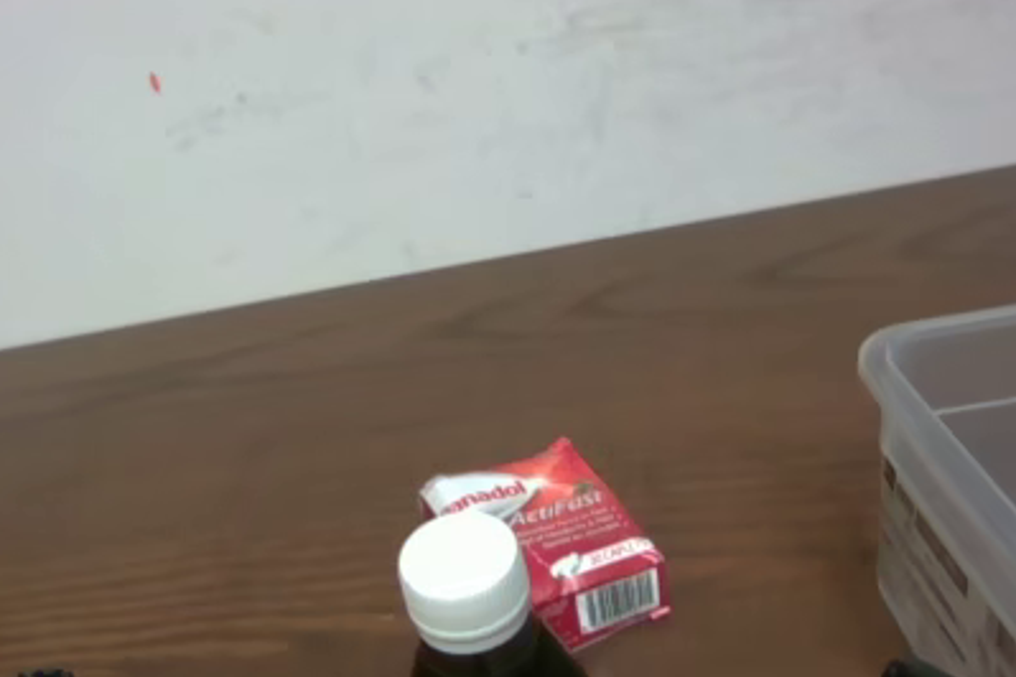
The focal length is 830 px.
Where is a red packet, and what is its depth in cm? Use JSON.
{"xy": [594, 561], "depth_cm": 29.4}
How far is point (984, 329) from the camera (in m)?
0.25
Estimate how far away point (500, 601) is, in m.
0.19
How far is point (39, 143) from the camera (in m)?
0.57
